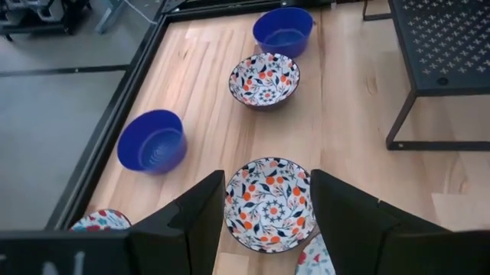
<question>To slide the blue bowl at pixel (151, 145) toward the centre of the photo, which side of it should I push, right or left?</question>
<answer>left</answer>
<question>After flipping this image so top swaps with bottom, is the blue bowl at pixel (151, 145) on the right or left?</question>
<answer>left</answer>
